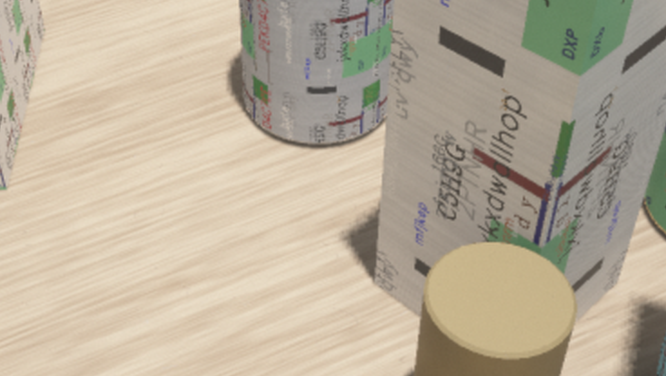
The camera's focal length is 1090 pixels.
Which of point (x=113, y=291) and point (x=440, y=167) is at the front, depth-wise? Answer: point (x=440, y=167)
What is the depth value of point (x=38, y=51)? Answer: around 57.2cm
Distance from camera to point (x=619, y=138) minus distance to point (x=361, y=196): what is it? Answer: around -12.4cm
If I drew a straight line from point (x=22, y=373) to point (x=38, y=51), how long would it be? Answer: around 20.9cm
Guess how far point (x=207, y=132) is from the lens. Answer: around 53.1cm
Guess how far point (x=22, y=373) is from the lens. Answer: around 42.9cm
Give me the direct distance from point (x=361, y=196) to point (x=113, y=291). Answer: around 12.2cm
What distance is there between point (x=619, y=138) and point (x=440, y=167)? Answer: around 6.0cm
